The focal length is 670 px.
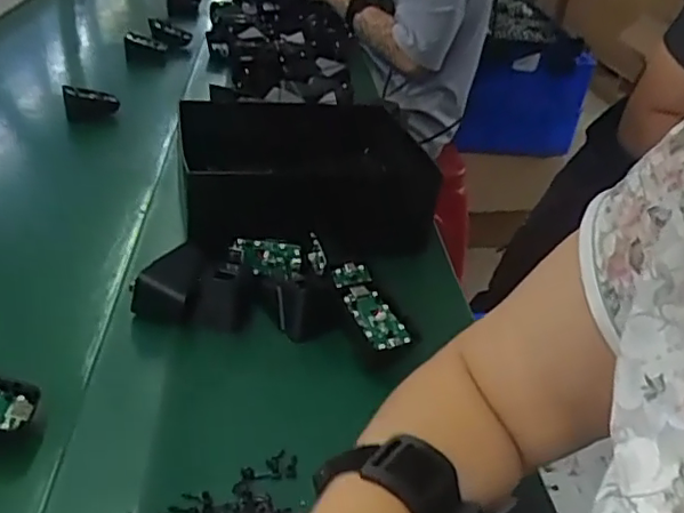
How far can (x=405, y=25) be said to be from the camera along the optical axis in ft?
3.670

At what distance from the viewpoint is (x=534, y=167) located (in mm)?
1792

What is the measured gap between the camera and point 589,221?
291 millimetres

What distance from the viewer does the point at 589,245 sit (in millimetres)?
281

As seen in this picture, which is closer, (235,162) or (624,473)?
(624,473)

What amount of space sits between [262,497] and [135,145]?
61.6 centimetres

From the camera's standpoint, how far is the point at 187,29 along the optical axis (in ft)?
3.907

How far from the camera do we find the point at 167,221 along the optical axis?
0.639 metres

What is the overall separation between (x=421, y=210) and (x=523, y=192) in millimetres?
1241

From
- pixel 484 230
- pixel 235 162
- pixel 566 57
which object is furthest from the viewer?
pixel 484 230

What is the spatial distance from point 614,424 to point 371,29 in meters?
1.043

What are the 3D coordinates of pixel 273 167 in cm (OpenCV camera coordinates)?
(-7.5, -9.7, 72.6)

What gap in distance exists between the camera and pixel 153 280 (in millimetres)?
489

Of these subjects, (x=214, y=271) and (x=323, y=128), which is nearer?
(x=214, y=271)

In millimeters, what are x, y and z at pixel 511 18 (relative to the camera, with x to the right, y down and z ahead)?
(420, -591, 1676)

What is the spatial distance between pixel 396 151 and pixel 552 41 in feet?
3.199

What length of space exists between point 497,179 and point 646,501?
1.602 m

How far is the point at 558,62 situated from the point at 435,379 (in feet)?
4.497

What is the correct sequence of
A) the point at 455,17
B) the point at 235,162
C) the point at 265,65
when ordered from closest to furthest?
the point at 235,162 → the point at 265,65 → the point at 455,17

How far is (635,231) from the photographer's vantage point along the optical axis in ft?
0.860

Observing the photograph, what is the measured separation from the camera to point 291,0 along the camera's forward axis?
121.9 cm

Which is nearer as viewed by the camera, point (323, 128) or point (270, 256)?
point (270, 256)

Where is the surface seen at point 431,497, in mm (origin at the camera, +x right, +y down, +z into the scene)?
(38, 102, 284)
